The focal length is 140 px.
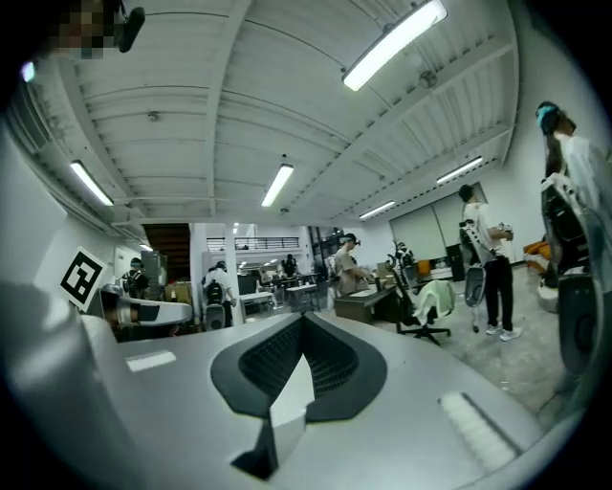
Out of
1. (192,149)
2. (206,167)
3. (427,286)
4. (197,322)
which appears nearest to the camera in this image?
(427,286)

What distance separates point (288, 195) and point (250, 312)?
3046mm

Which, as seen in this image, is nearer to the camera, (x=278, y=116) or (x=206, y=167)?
(x=278, y=116)

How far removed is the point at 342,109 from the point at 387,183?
2444 millimetres

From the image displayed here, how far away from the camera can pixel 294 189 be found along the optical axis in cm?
301.3

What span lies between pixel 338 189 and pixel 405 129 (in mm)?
1864

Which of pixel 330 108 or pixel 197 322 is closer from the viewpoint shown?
pixel 330 108

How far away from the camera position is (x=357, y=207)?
14.129ft

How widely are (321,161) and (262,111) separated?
1266mm

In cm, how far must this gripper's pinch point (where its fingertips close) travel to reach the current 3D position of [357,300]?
164.2

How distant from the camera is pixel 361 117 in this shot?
145.8 centimetres

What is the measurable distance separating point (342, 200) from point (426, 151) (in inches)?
91.29

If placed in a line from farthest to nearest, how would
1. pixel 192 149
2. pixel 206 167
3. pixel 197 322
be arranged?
pixel 197 322 > pixel 206 167 > pixel 192 149

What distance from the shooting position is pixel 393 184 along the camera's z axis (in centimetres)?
316.1

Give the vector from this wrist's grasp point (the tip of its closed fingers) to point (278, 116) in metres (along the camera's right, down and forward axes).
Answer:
(-0.286, -1.526, 1.269)

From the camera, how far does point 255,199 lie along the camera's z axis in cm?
317.7

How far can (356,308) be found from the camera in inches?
57.69

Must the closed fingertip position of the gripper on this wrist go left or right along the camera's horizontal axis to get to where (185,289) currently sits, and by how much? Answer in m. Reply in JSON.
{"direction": "left", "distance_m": 2.506}

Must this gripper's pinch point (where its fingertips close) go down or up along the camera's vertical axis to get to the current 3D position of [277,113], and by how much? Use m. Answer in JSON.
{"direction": "up", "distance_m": 1.533}

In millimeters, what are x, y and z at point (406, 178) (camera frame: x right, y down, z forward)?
(2432, -1495, 2840)

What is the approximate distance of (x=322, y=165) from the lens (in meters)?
2.367

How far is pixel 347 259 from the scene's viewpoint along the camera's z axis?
194.7 cm

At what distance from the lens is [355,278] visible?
75.41 inches

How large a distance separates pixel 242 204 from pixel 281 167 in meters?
1.806

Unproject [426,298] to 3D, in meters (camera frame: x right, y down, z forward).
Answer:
(1.155, 0.528, 1.068)

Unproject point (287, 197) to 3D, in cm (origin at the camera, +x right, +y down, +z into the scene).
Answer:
(-38.7, -104.4, 332.6)
